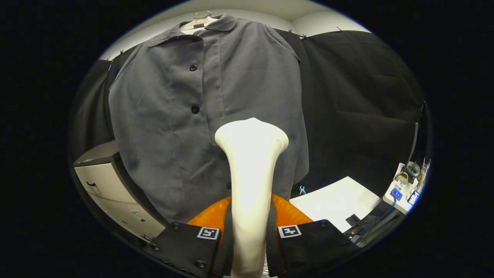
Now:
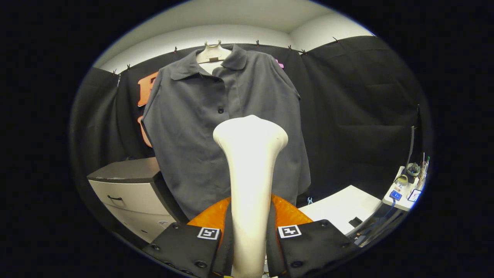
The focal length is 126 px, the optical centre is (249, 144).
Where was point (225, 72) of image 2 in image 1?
[208, 33]
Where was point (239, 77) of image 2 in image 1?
[223, 37]
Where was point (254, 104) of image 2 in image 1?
[238, 62]
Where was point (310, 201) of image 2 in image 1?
[302, 191]
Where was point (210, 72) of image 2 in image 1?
[189, 34]
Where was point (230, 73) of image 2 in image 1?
[214, 34]
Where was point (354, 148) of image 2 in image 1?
[353, 137]
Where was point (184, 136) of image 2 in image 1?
[146, 102]
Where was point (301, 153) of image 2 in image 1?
[299, 127]
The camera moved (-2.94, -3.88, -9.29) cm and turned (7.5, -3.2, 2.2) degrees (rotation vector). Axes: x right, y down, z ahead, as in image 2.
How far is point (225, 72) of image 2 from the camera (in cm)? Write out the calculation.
In image 1: (208, 33)
Lens distortion: too large to triangulate
Estimated depth ≈ 28.9 cm
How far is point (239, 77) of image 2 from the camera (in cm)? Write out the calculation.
In image 1: (223, 37)
Lens distortion: too large to triangulate
Estimated depth ≈ 30.0 cm
